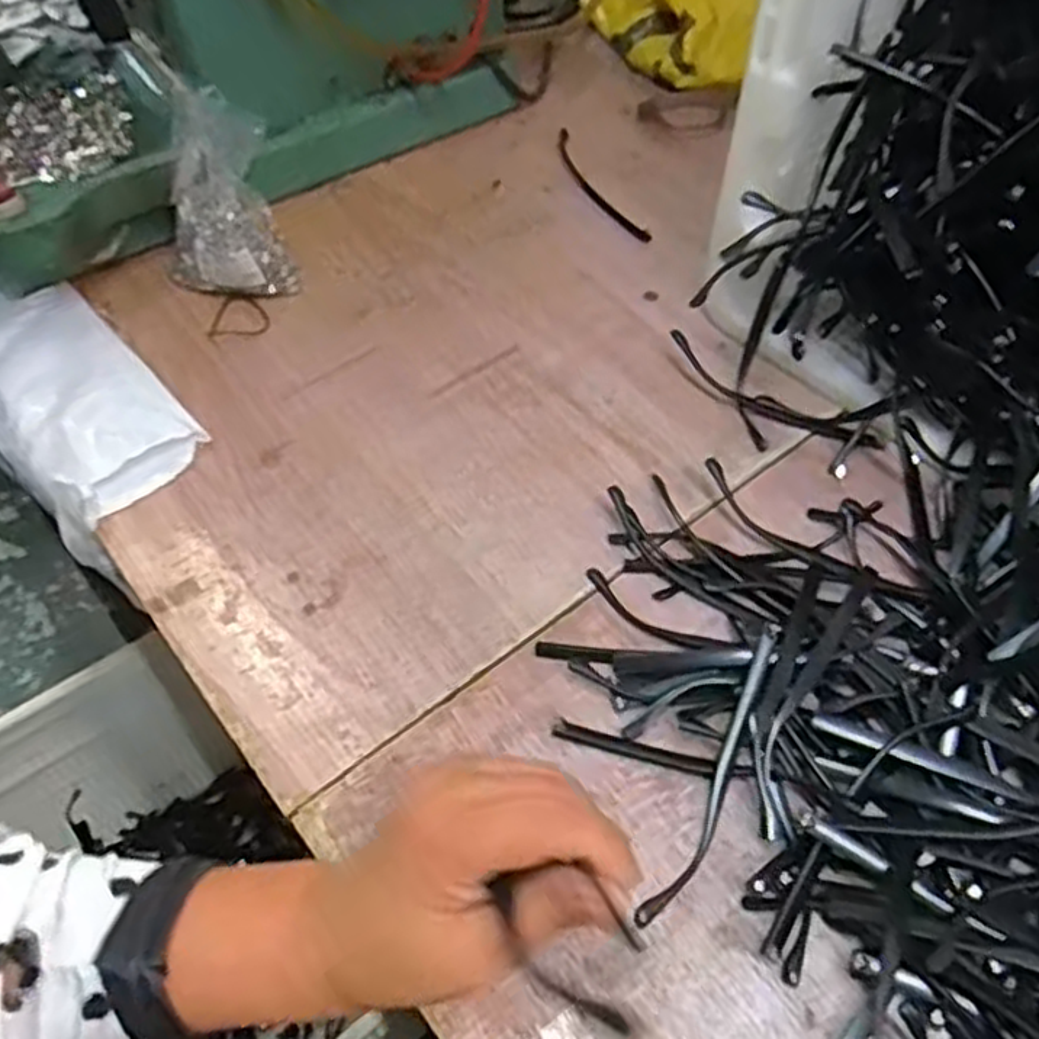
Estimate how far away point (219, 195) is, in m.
0.527
